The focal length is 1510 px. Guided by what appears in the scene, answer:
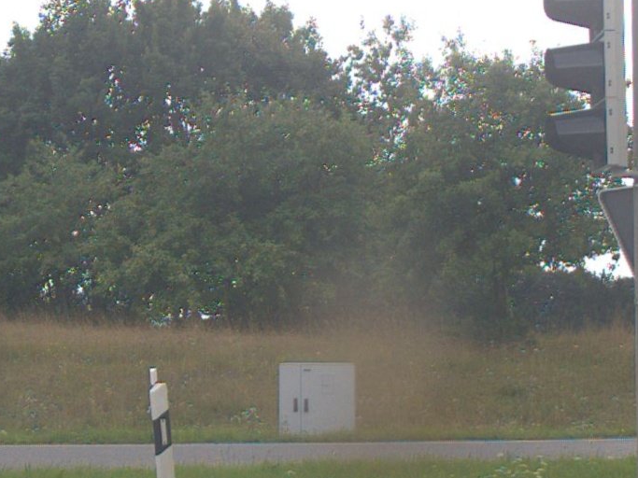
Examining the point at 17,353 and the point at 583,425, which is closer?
the point at 583,425

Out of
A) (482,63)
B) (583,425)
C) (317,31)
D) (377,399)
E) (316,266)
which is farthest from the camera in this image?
(317,31)

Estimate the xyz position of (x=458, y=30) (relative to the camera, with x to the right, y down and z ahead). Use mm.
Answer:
(2952, -4234, 32784)

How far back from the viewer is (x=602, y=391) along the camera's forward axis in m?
27.7

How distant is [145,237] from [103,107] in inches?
486

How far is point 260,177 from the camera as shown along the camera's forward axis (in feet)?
124

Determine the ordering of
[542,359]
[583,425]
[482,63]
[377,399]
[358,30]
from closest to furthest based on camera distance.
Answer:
1. [583,425]
2. [377,399]
3. [542,359]
4. [482,63]
5. [358,30]

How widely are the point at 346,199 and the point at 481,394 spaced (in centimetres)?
1140

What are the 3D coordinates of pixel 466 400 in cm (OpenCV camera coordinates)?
(262, 274, 2712)

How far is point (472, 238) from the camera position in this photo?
110 ft

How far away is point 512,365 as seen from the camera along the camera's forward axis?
29081mm

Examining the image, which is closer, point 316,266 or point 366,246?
point 366,246

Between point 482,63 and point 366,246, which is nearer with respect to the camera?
point 482,63

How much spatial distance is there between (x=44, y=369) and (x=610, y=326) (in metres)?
12.6

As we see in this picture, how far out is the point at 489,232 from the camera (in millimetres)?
31848

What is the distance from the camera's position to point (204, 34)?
50.5 m

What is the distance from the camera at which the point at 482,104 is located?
30.7 metres

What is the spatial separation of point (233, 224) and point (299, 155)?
2.47m

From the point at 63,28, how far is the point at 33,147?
5.42 metres

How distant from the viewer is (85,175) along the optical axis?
44.7 m

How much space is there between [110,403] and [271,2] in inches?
1219

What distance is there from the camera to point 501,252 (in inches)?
1219

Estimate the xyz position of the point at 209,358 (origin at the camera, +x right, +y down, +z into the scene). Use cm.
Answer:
(-217, 225, 2982)
